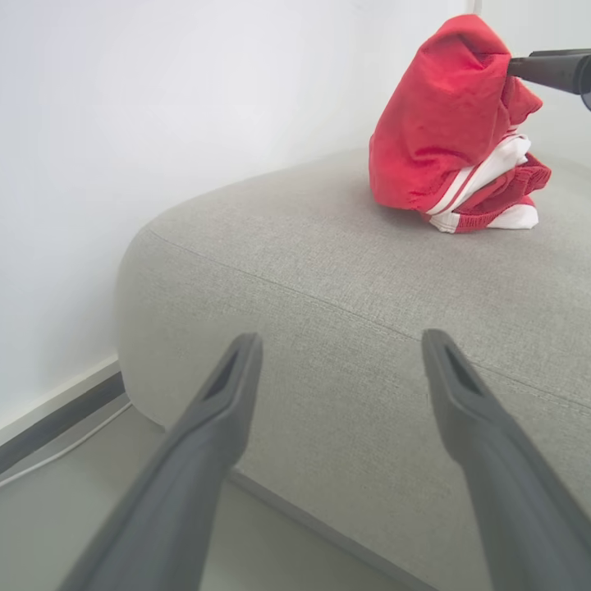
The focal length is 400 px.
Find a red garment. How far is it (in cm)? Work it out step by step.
Position in the image: (456, 171)
Opposite edges: (393, 95), (526, 151)
Size in the image = √((526 − 393)² + (151 − 95)²) = 144 px
True size ≈ 13.3 cm
Distance = focal length × true size ÷ size in the image = 400 × 13.3 ÷ 144 = 36.9 cm
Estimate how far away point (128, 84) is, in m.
0.487
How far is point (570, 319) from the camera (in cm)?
31.8
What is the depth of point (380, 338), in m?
0.320
